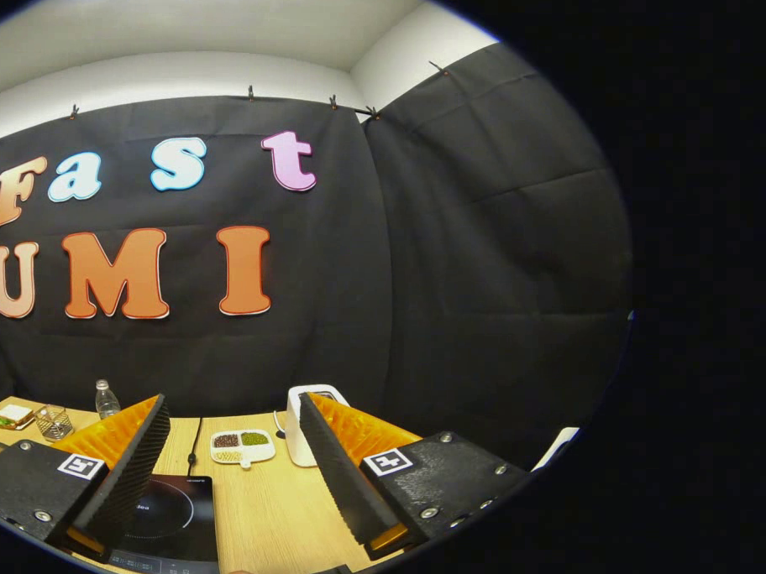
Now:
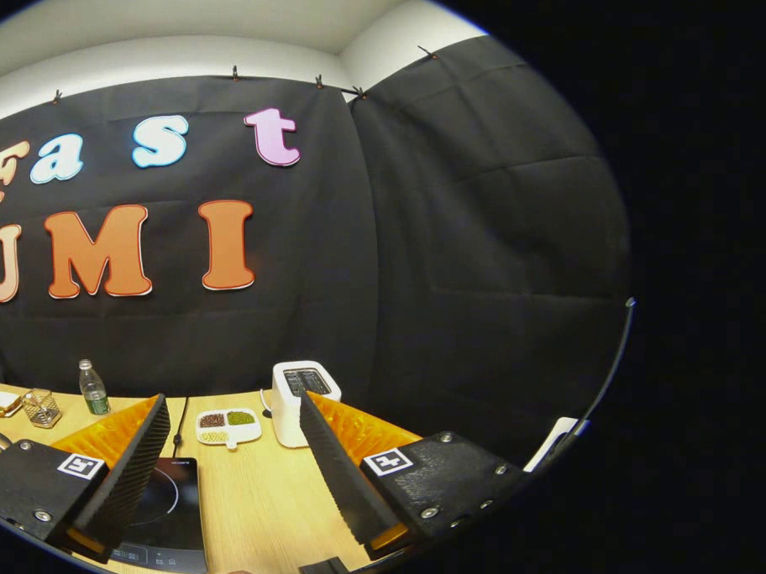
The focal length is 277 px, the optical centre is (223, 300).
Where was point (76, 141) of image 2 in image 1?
[93, 160]
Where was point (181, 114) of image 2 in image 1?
[198, 136]
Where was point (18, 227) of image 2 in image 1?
[35, 245]
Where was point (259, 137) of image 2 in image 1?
[276, 161]
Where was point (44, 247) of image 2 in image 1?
[62, 266]
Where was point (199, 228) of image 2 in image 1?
[217, 253]
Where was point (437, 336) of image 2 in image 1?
[448, 359]
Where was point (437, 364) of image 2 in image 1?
[447, 386]
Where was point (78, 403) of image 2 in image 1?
[91, 419]
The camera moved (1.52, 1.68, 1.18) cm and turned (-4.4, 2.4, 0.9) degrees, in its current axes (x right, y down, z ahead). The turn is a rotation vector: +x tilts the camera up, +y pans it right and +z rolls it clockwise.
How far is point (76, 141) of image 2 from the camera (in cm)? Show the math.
Match in image 1: (93, 160)
Lens distortion: too large to triangulate
Depth ≈ 66.4 cm
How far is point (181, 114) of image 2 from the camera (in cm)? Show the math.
Match in image 1: (198, 136)
Lens distortion: too large to triangulate
Depth ≈ 67.2 cm
